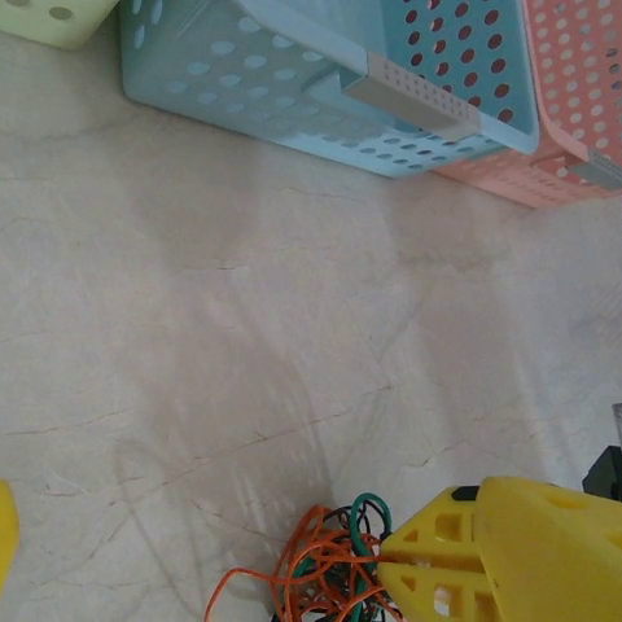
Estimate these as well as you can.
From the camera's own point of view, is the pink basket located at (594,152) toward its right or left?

right

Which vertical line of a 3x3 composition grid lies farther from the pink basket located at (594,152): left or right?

left

